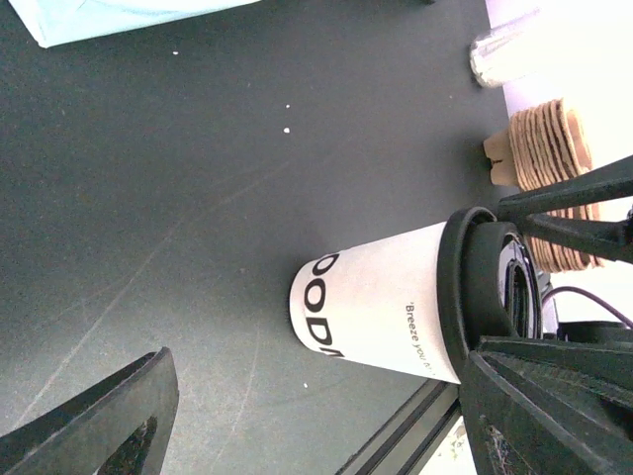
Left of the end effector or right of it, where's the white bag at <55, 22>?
left
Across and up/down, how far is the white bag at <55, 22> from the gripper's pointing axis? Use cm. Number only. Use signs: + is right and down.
(-10.7, -8.4)
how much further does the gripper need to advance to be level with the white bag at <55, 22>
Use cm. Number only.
10.2
